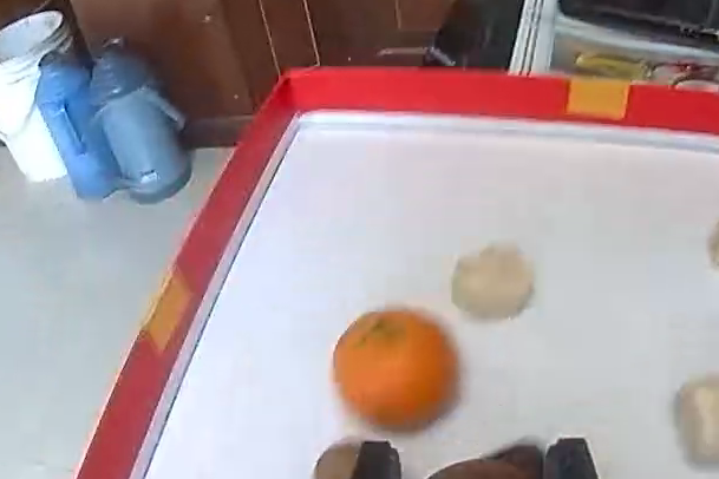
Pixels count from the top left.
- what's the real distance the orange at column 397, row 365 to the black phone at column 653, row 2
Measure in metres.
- approx. 0.305 metres
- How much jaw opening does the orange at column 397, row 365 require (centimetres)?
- approx. 3.4 centimetres
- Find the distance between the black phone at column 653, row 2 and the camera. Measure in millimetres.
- approx. 399 millimetres
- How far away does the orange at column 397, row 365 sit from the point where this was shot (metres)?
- approx. 0.193 metres
